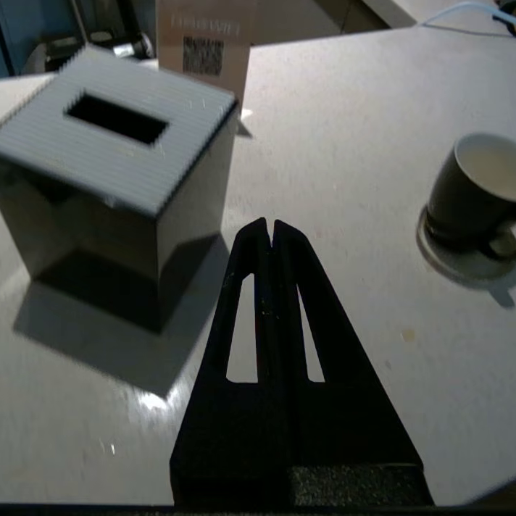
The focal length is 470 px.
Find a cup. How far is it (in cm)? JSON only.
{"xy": [491, 183], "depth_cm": 44.7}
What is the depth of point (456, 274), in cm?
47.2
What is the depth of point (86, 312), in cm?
40.9
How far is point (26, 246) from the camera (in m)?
0.380
